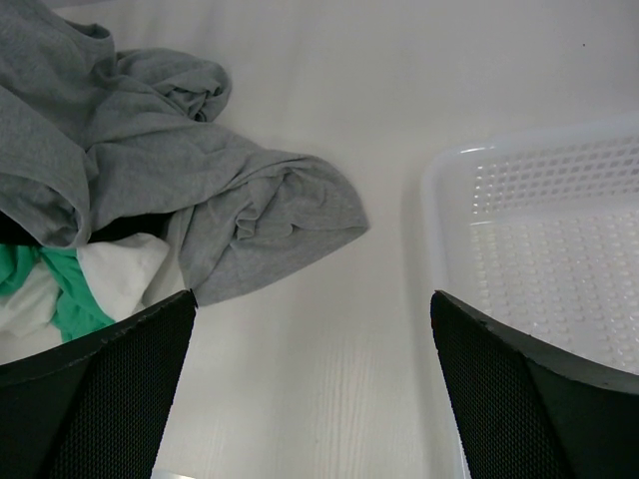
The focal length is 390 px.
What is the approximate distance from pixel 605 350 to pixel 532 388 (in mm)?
355

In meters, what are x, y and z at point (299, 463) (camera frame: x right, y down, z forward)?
(-0.020, 0.221, 0.389)

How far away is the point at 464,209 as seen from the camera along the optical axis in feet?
1.282

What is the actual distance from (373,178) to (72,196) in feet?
1.051

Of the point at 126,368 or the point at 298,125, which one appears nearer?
the point at 126,368

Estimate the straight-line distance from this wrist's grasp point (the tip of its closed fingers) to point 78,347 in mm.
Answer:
79

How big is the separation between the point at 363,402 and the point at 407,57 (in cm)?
42.0

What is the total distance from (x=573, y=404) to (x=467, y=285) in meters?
0.349

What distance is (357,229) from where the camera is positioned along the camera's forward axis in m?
0.446

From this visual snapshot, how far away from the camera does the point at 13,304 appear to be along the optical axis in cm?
46.3

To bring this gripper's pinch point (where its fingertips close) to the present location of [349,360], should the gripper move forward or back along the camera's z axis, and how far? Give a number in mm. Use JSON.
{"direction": "forward", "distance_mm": 257}

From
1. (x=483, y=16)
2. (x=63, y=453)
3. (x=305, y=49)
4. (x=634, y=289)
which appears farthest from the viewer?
(x=305, y=49)

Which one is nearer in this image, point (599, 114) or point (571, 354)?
point (571, 354)

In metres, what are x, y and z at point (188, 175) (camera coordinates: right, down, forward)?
(-0.162, -0.084, 0.483)

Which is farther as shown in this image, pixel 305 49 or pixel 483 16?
pixel 305 49

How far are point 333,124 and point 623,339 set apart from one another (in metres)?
0.381

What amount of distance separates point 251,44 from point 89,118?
0.817 feet

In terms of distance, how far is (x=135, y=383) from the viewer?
10.0 cm

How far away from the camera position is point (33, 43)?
0.450 meters

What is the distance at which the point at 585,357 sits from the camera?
35.4 cm

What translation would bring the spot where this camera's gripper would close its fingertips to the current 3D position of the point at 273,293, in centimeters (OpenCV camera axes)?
(-4.9, 3.8, 30.0)

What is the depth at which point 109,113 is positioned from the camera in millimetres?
499

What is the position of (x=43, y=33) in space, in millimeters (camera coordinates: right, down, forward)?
(-328, -249, 460)

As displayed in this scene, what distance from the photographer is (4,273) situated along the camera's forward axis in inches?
17.28

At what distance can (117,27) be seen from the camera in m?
0.667

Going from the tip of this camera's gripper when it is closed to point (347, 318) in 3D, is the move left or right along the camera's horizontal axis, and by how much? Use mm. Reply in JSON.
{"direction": "right", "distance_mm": 34}

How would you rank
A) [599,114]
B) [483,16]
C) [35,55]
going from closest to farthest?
[599,114], [35,55], [483,16]
